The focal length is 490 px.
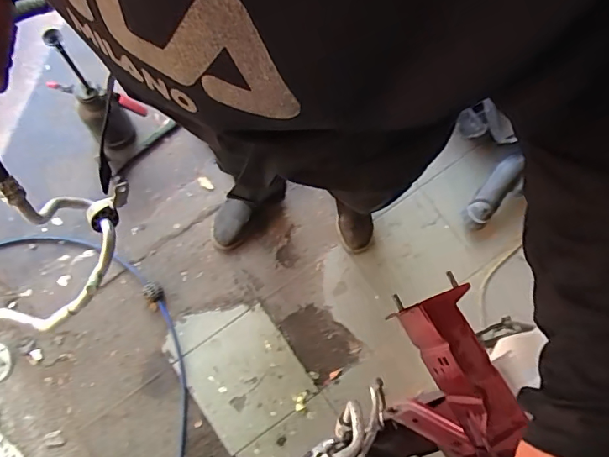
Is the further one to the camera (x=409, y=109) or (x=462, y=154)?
(x=462, y=154)

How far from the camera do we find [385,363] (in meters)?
1.424

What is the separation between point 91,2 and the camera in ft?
0.921

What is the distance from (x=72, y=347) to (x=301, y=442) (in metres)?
0.698

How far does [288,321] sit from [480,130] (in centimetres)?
79.4

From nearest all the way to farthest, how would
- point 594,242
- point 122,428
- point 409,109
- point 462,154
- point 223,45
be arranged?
1. point 223,45
2. point 409,109
3. point 594,242
4. point 122,428
5. point 462,154

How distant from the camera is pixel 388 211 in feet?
4.951

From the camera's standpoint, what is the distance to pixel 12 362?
1.356 metres

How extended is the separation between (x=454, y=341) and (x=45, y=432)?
1225mm

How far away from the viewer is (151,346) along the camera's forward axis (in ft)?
4.537

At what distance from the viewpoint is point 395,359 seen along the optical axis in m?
1.424

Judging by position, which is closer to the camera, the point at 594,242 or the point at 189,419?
the point at 594,242

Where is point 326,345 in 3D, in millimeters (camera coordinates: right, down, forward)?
(61, 338, 1418)

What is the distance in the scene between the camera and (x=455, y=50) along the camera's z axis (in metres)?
0.290

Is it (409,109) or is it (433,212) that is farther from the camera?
(433,212)

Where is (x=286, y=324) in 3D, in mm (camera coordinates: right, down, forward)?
(-55, 280, 1422)

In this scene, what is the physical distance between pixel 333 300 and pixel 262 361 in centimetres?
27.1

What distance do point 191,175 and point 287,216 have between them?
1.048 ft

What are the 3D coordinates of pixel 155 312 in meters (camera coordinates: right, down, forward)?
(-0.433, 0.246, 1.396)

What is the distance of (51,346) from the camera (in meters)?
1.348

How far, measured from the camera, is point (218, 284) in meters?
1.434

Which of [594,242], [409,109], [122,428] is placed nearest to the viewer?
[409,109]

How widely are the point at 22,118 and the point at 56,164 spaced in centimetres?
15.9
